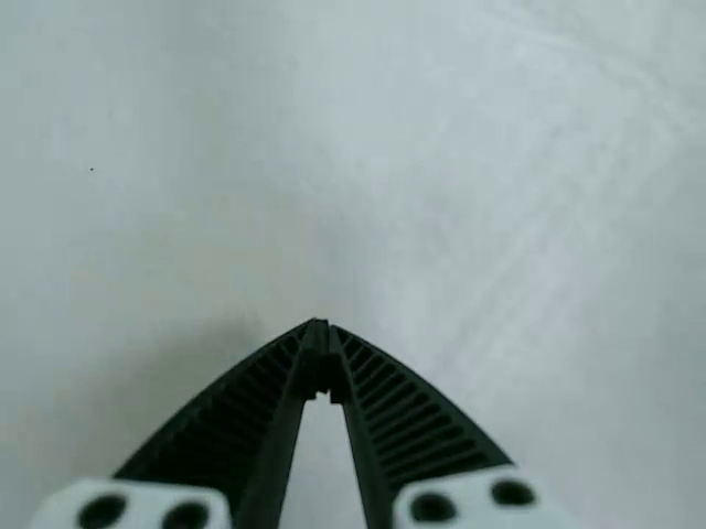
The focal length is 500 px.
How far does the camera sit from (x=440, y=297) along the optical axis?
0.152 meters

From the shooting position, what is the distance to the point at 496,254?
15.4cm

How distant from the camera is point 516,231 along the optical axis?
0.506 feet

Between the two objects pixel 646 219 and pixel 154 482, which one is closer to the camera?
pixel 154 482

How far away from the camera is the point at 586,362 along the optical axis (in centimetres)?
14.6

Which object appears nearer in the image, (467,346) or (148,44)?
(467,346)

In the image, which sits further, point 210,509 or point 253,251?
point 253,251

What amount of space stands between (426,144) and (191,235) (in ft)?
0.269

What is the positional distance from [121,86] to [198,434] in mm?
136

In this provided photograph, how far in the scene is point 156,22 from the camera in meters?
0.178

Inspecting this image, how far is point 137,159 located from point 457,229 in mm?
109

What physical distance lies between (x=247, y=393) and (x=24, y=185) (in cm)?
12.5

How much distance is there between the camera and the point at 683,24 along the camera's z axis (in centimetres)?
16.3

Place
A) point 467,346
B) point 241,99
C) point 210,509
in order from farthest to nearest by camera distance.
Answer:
point 241,99 → point 467,346 → point 210,509

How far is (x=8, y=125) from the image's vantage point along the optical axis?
175 millimetres

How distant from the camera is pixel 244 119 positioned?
168mm

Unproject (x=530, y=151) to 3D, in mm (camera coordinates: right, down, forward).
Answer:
(56, -36, 159)

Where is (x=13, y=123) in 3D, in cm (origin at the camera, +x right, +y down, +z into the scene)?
(-12.0, -4.9, 17.5)

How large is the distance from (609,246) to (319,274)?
0.089 m

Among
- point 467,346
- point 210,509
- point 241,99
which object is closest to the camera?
point 210,509

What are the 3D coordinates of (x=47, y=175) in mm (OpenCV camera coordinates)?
(-104, -30, 171)

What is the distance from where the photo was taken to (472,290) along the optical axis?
152 mm
